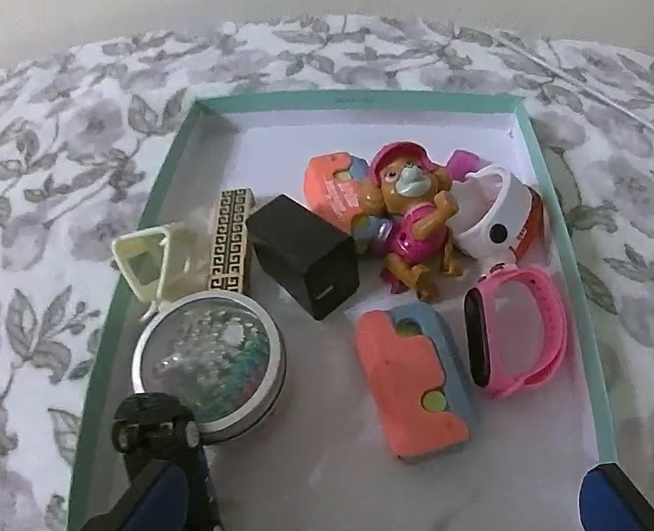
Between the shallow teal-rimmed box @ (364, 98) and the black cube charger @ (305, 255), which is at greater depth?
the shallow teal-rimmed box
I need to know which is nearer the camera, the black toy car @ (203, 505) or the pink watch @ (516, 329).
the black toy car
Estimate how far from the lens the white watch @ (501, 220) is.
21.7 cm
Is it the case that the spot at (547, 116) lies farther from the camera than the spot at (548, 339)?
yes
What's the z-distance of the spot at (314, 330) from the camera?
23.7 cm
